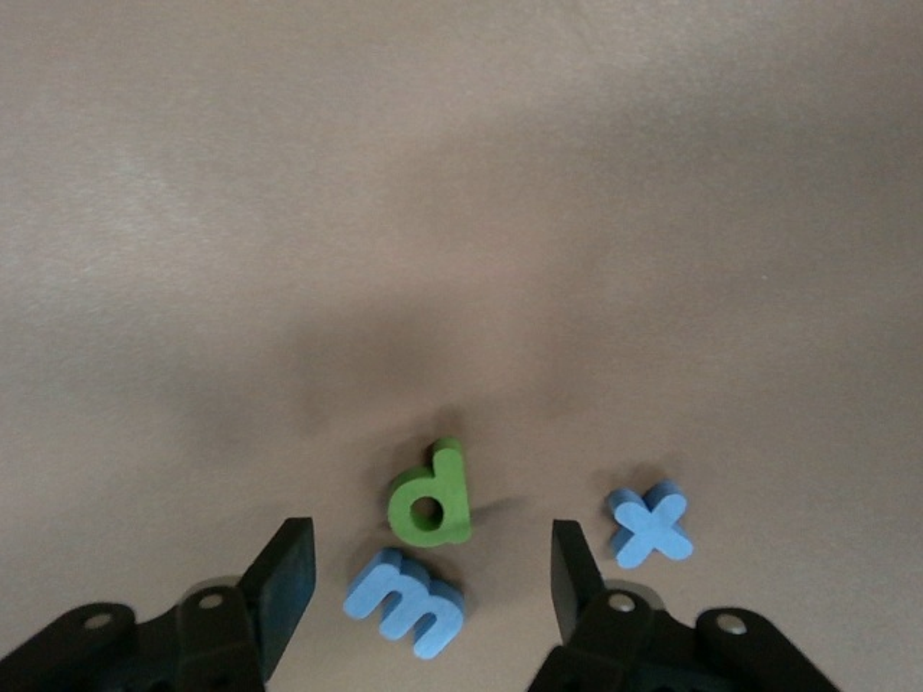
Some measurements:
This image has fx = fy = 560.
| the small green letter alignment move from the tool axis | right by 3 mm, up by 24 mm |
